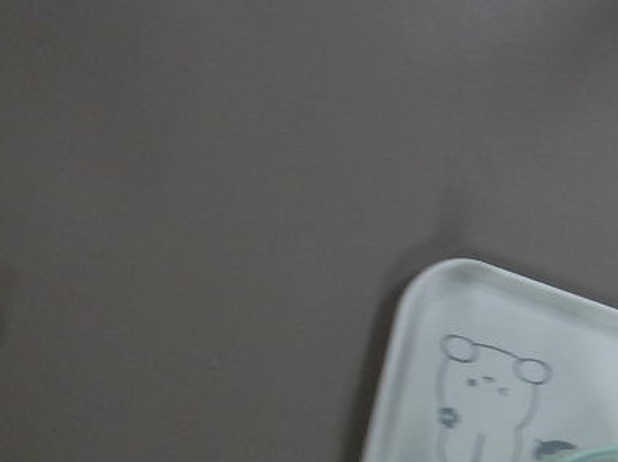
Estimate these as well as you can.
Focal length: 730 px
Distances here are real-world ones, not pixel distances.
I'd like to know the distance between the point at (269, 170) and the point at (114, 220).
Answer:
~7.2 cm
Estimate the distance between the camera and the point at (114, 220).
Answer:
Around 31.7 cm.
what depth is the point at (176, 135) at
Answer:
32.9 cm.
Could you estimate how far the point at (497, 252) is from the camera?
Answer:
About 36.1 cm from the camera.
